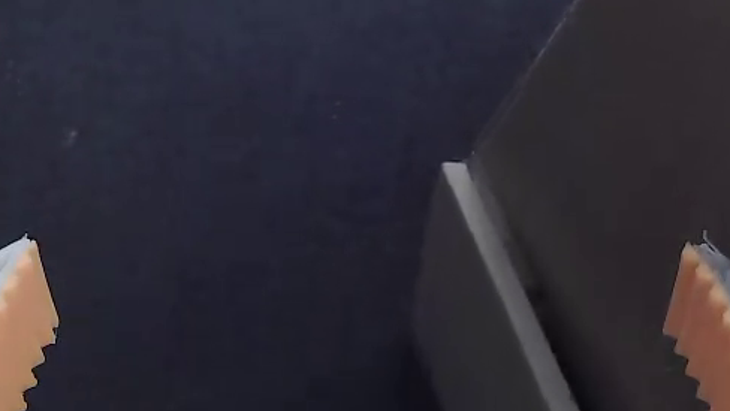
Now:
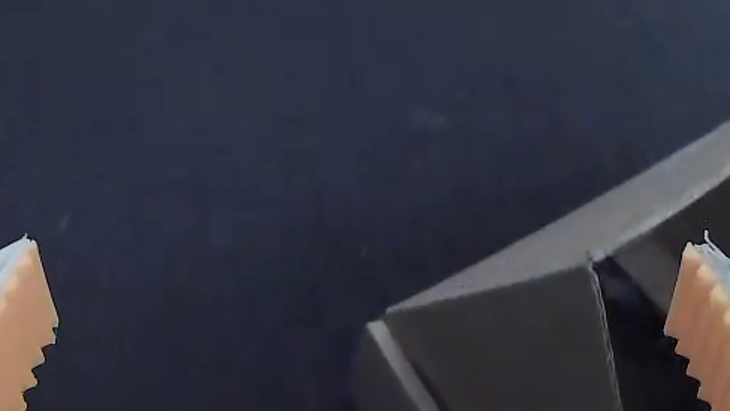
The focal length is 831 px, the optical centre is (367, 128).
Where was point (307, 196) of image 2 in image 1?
[394, 137]
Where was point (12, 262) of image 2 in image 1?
on the gripper
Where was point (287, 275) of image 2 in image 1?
[358, 241]
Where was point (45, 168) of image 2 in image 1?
[56, 63]
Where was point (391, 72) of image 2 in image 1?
out of view
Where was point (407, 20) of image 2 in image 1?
out of view
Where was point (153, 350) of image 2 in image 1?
[169, 324]
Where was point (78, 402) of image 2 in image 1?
[64, 383]
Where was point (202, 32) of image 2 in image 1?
out of view
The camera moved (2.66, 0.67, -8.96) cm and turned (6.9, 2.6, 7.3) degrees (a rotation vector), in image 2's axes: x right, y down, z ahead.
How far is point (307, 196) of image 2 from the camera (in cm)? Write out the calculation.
Same point in image 1: (394, 137)
Lens distortion: small
Without the rotation = (394, 137) rotated by (-6.9, -2.6, -7.3) degrees = (364, 236)
Disparity in x = 364 - 307 = 57 px
Pixels from centre = 364 - 367 = -3 px
Depth = (focal length * move right - pixels from centre * move ahead) / disparity = (831 * 2.66 - (-3) * (-8.96)) / 57 = (2210.46 - 26.88) / 57 = 2183.58 / 57 = 38.3 cm
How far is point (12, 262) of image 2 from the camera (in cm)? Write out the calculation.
Same point in image 1: it moves with the camera, so can't triangulate
Depth by eye: about 12.2 cm
